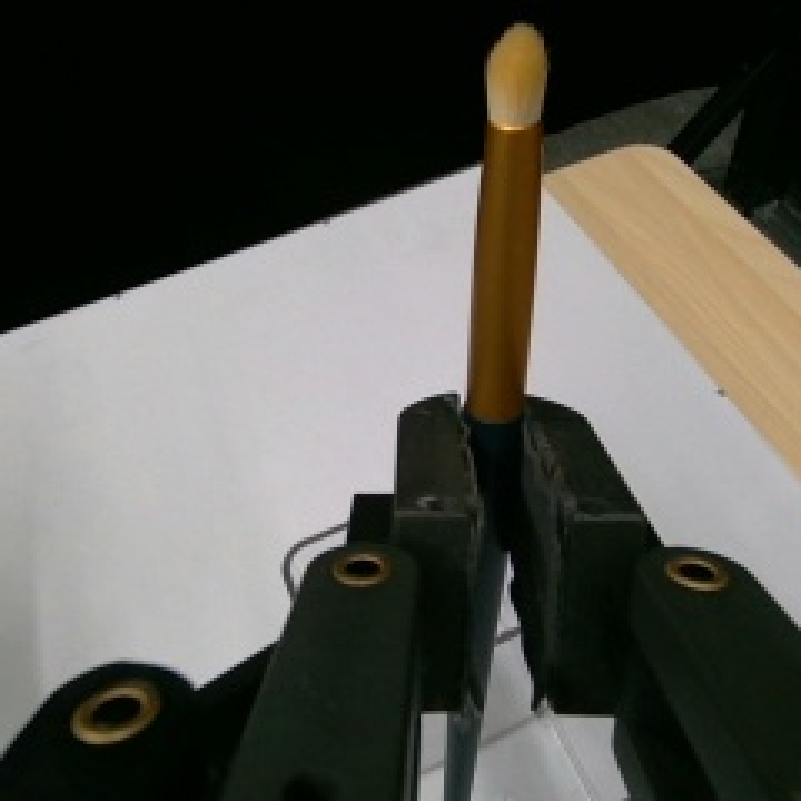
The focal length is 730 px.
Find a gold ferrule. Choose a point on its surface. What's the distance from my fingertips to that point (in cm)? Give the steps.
Where the fingertips would meet: pixel (470, 443), depth: about 11.2 cm
Gold ferrule: pixel (508, 191), depth: about 8.2 cm
Ahead = object depth - fingertip depth = 8.2 - 11.2 = -3.0 cm
Right of the fingertips: about 0.2 cm
Down from the fingertips: about -3.0 cm
Distance = sqrt(ahead^2 + right^2 + down^2) = sqrt((-3.0)^2 + 0.2^2 + (-3.0)^2) = 4.2 cm
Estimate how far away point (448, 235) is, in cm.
40.1
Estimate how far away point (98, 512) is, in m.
0.321
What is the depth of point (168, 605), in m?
0.293
